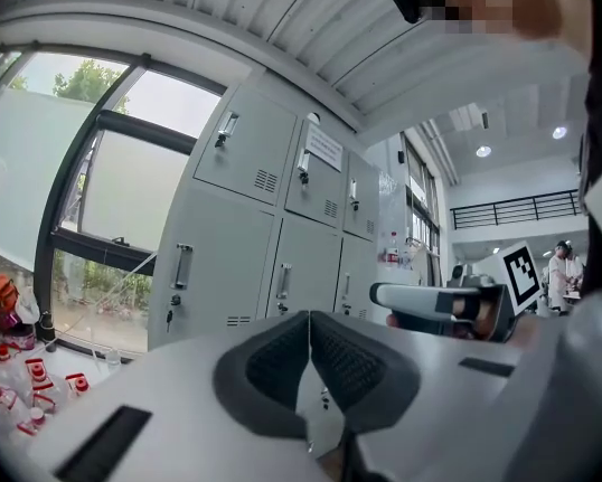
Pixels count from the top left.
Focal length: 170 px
Measured from the camera, the surface at (198,239) is 40.0 cm away.
The estimated depth of the surface at (422,153) from the camera is 380.3 cm.
Checking the surface at (234,254) against the surface at (283,134), the one with less depth is the surface at (234,254).
For the surface at (231,302) versus the lockers at pixel (273,233), closer to the camera is the surface at (231,302).
The depth of the surface at (197,329) is 37.8 cm.
